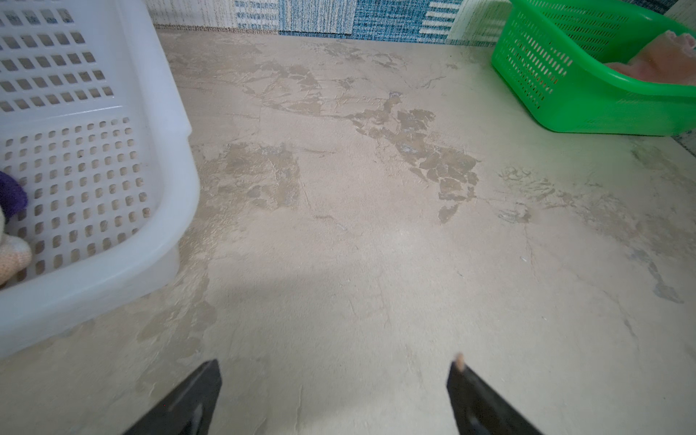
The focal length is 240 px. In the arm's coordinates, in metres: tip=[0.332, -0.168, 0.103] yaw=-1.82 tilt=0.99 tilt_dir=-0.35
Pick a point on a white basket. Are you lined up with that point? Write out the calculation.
White basket: pixel (95, 127)
Where the gripper would land if lowered vertically: (311, 354)
Error right in the picture ≈ -0.214 m
Error up in the picture ≈ 0.181 m
Picture right, in the arm's axes = (cos(yaw), sin(yaw)) = (cos(-1.82), sin(-1.82)) = (-0.247, -0.969)
Picture up, in the arm's axes = (-sin(yaw), cos(yaw)) = (0.969, -0.247)
Move = error right × picture right + error up × picture up = -0.214 × (-0.247, -0.969) + 0.181 × (0.969, -0.247) = (0.228, 0.163) m
New position = tip + move = (0.332, -0.168) + (0.228, 0.163) = (0.560, -0.005) m
Distance to move = √(0.228² + 0.163²) = 0.280 m
Lined up (within 0.02 m)? 0.280 ≥ 0.02, so no
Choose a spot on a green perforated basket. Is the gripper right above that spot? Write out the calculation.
Green perforated basket: pixel (562, 37)
Where the gripper would land if lowered vertically: (311, 354)
Error right in the picture ≈ 0.299 m
Error up in the picture ≈ 0.324 m
Picture right, in the arm's axes = (cos(yaw), sin(yaw)) = (cos(-1.82), sin(-1.82)) = (-0.247, -0.969)
Picture up, in the arm's axes = (-sin(yaw), cos(yaw)) = (0.969, -0.247)
Move = error right × picture right + error up × picture up = 0.299 × (-0.247, -0.969) + 0.324 × (0.969, -0.247) = (0.240, -0.370) m
New position = tip + move = (0.332, -0.168) + (0.240, -0.370) = (0.572, -0.538) m
Distance to move = √(0.240² + (-0.370)²) = 0.441 m
Lined up (within 0.02 m)? 0.441 ≥ 0.02, so no
